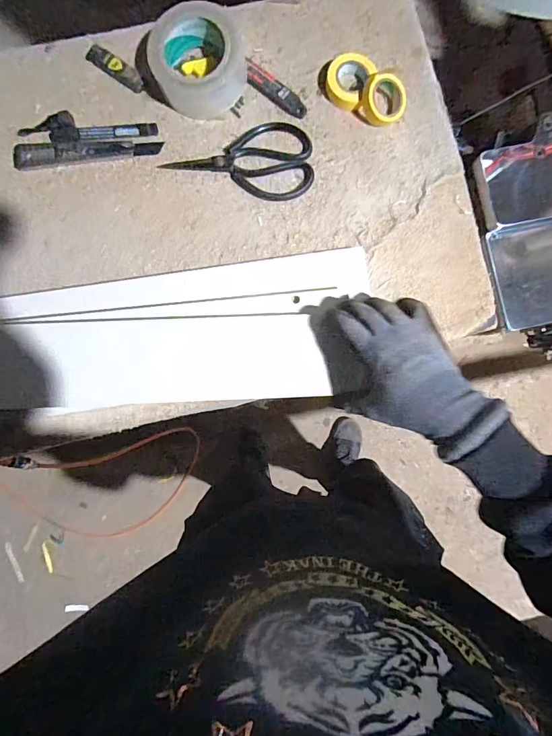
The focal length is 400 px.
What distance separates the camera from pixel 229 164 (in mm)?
509

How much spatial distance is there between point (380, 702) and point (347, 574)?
0.455 feet

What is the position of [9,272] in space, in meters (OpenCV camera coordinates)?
(-0.327, -0.118, 0.494)

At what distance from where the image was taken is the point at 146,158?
1.686 ft

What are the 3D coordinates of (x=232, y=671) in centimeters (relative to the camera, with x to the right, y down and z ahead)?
(-2.4, 16.6, 22.1)

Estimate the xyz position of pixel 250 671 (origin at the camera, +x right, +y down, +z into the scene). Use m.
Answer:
(-0.014, 0.166, 0.221)

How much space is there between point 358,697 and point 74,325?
1.355 ft

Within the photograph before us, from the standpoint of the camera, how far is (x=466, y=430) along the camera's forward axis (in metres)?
0.35

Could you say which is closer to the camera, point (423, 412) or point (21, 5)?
point (423, 412)

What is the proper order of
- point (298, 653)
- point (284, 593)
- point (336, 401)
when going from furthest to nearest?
1. point (336, 401)
2. point (284, 593)
3. point (298, 653)

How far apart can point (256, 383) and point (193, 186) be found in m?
0.27

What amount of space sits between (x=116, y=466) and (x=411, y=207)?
1232 mm

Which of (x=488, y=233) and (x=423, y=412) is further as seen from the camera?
(x=488, y=233)

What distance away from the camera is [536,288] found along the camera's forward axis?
52.9 centimetres

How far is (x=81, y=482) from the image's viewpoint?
1.36m

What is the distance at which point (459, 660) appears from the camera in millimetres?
233

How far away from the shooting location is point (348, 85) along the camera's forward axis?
527 millimetres

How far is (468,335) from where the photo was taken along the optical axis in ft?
1.73

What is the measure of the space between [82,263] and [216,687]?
469 millimetres

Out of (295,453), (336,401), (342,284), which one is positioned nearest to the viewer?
(336,401)

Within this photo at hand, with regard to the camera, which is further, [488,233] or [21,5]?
[21,5]

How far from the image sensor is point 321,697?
0.21 meters

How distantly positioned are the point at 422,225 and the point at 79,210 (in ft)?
1.43
